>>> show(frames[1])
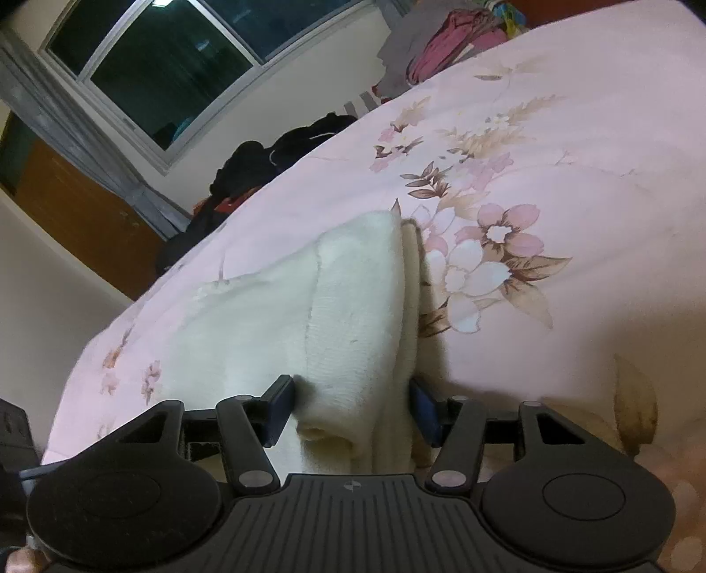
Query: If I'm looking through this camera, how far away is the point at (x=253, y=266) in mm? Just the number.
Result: 322
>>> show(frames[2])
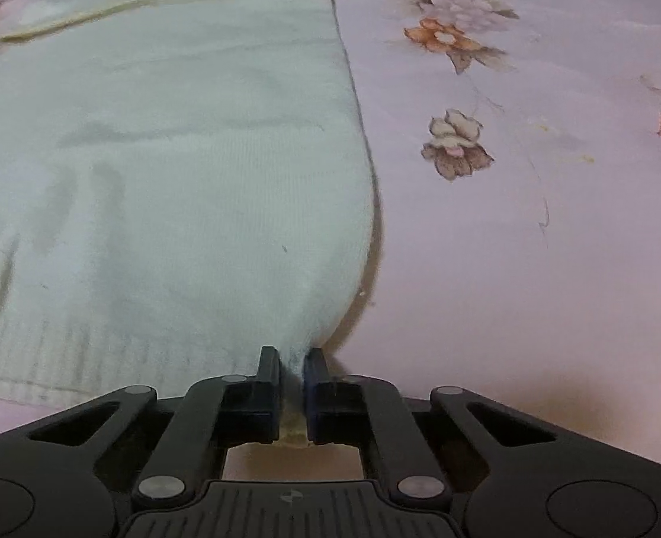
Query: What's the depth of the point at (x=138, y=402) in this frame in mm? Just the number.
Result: 84
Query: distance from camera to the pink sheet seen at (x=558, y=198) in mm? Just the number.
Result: 212
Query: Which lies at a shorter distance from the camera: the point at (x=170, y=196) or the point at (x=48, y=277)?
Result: point at (x=48, y=277)
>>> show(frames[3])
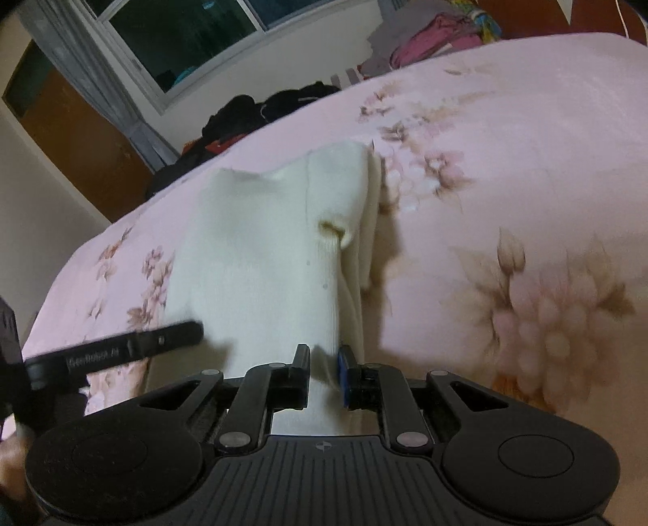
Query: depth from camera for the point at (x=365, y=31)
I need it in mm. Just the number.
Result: 1331
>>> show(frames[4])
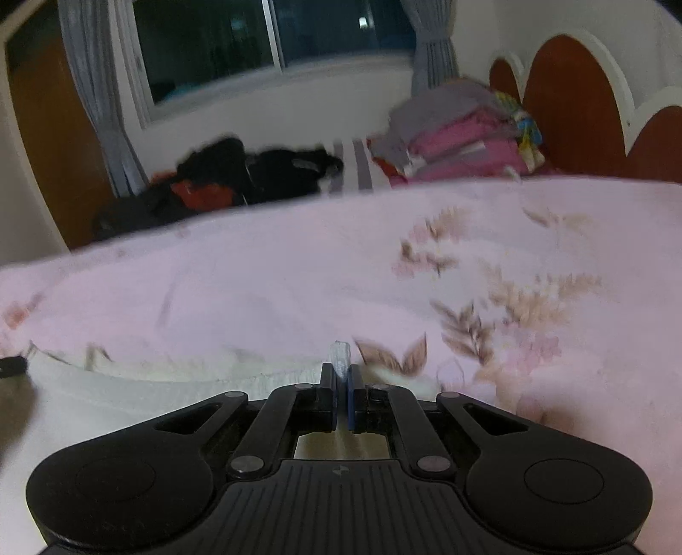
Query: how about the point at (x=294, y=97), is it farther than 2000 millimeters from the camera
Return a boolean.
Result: false
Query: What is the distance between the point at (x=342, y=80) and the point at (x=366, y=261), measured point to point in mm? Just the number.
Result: 1599
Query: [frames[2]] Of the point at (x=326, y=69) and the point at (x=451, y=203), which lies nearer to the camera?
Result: point at (x=451, y=203)
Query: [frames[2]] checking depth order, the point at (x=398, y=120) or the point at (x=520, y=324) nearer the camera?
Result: point at (x=520, y=324)
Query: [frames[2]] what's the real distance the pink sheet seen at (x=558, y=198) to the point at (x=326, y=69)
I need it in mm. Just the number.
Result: 169
